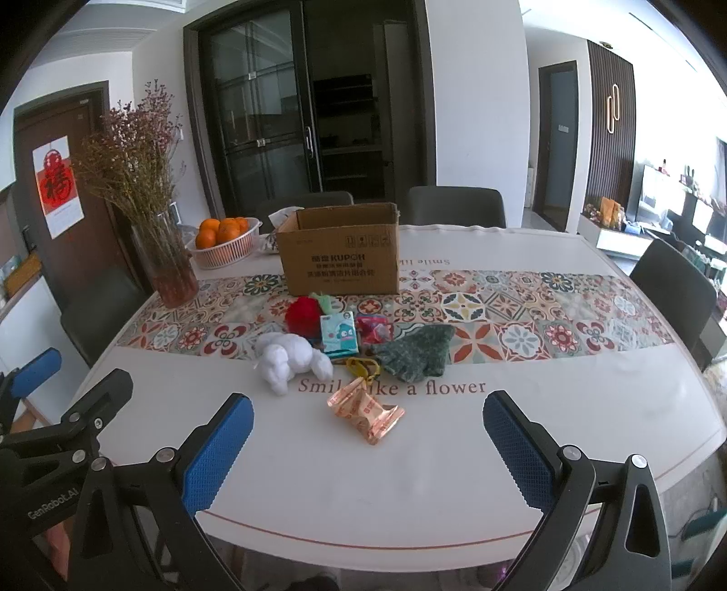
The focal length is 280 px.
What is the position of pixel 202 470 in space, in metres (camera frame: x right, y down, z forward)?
(-0.051, 0.048, 0.065)

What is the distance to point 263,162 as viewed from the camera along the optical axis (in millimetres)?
1605

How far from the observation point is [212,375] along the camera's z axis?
426mm

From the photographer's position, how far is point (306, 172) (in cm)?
163.9

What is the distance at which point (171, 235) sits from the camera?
54.3 cm

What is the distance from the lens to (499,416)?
3.67 inches

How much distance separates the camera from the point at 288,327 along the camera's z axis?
47.0 cm

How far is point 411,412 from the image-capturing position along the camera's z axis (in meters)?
0.355

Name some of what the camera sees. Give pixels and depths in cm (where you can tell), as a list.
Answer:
- copper foil packet (367,413): 32.8 cm
- open cardboard box (340,262): 52.4 cm
- white plush toy (286,358): 38.3 cm
- red pompom (304,315): 44.9 cm
- teal tissue pack (339,335): 42.6 cm
- yellow ring (361,366)

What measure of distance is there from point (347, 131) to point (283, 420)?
3.463 metres

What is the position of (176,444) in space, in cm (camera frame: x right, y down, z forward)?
(-28.8, 19.8, 31.6)

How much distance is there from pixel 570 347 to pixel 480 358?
0.615 feet

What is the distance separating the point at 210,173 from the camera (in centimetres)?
156.6

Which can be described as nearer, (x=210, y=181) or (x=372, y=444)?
(x=372, y=444)

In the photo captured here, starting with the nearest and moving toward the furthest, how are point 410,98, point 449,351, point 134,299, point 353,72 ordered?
point 449,351, point 134,299, point 410,98, point 353,72

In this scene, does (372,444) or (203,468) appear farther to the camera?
(372,444)

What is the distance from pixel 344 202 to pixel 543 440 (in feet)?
3.019

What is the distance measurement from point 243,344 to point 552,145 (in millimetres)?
4128
